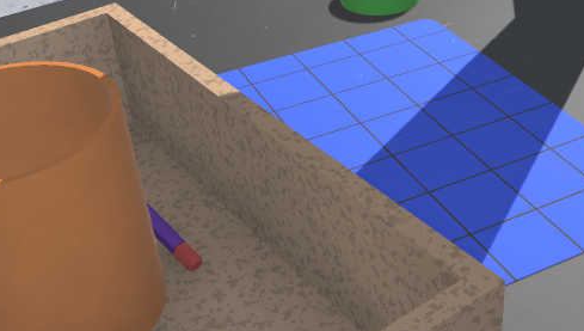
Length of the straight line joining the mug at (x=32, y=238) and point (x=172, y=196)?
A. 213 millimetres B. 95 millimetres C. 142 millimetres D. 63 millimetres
C.

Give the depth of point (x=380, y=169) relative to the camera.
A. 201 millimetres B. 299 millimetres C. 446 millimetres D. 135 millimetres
C.

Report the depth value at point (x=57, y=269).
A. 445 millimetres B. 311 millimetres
B.

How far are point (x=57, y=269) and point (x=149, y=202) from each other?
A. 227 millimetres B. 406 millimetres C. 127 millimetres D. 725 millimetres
C.

